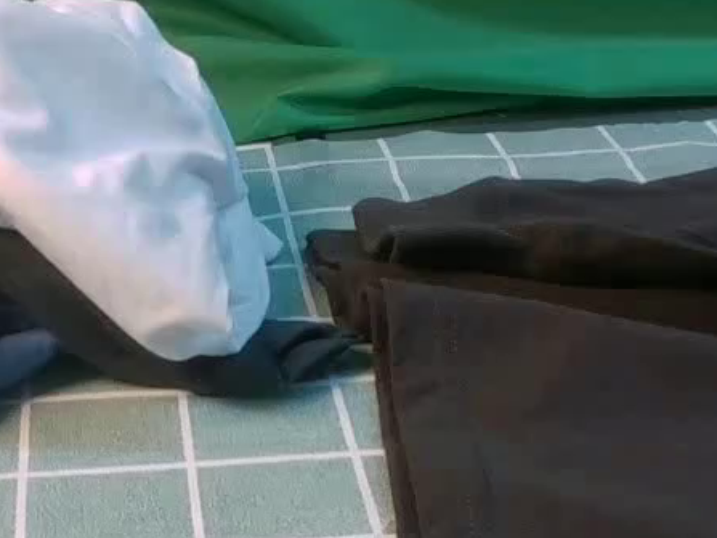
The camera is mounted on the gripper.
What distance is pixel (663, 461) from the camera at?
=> Pixel (663, 461) sits about 40.3 cm away.
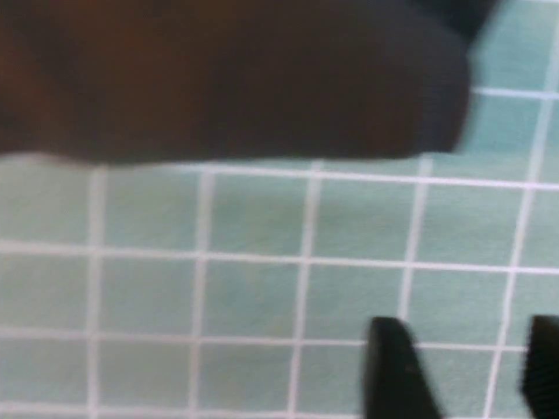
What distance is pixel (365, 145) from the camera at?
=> Pixel (365, 145) sits about 22.9 cm away.
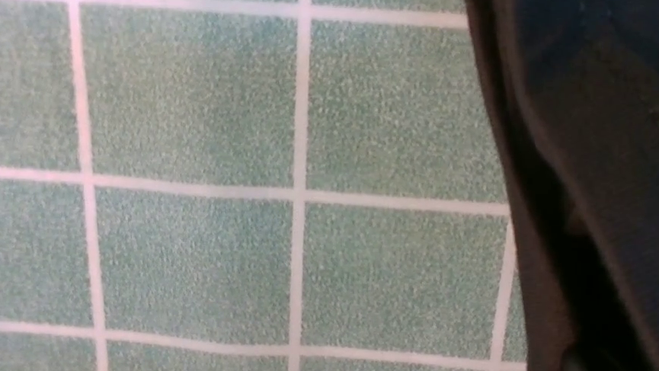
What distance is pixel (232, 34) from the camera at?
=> Pixel (232, 34) sits about 14.4 cm away.
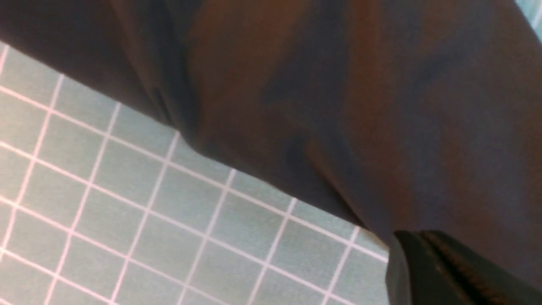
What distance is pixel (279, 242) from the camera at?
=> Pixel (279, 242) sits about 27.2 cm away.
